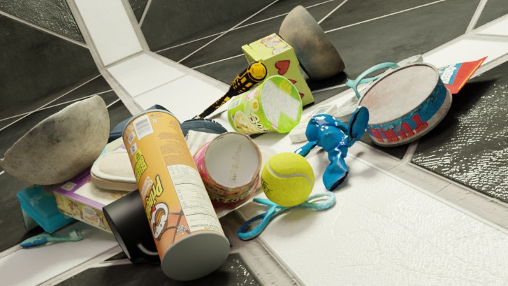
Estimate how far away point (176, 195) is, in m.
0.72
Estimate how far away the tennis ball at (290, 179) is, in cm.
77.5
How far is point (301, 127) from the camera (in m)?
1.06
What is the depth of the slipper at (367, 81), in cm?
109.7
